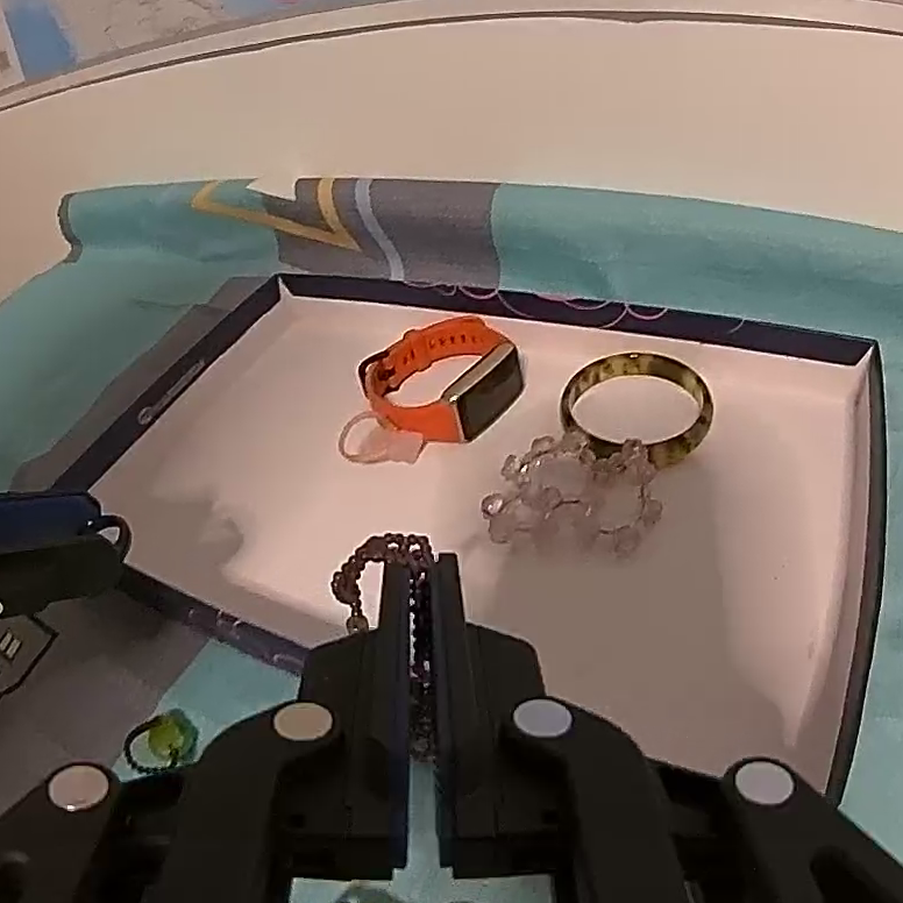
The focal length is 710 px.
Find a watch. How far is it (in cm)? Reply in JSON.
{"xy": [488, 386], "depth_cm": 28.3}
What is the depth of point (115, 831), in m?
0.06
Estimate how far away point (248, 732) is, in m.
0.07
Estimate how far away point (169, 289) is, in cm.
46.2
